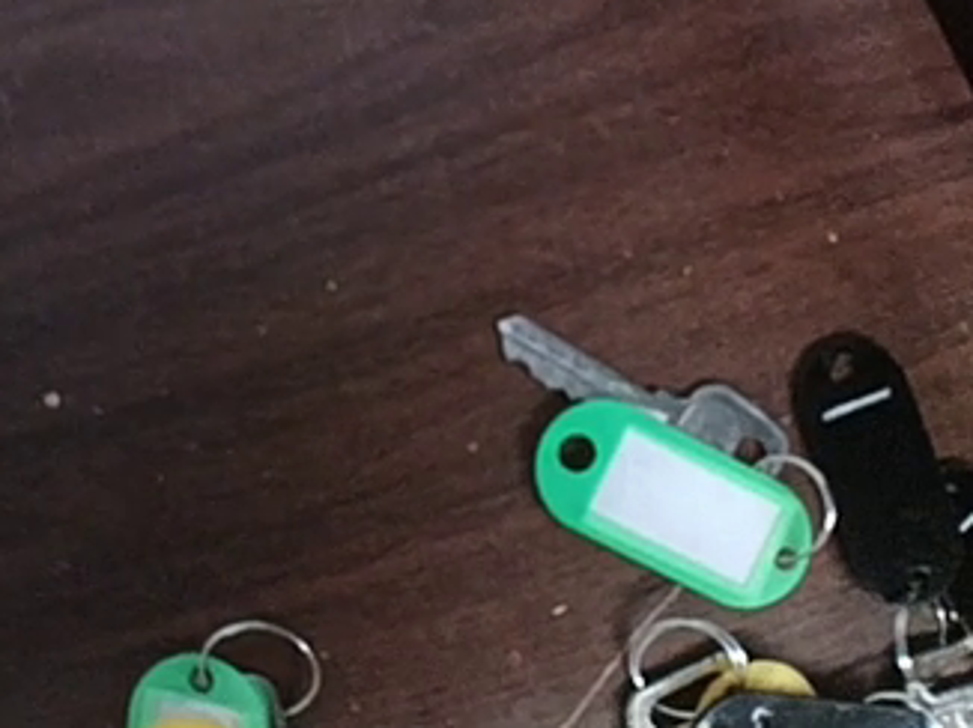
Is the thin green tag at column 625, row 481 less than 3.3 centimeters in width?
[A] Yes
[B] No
A
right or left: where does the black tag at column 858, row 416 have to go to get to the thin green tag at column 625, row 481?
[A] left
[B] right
A
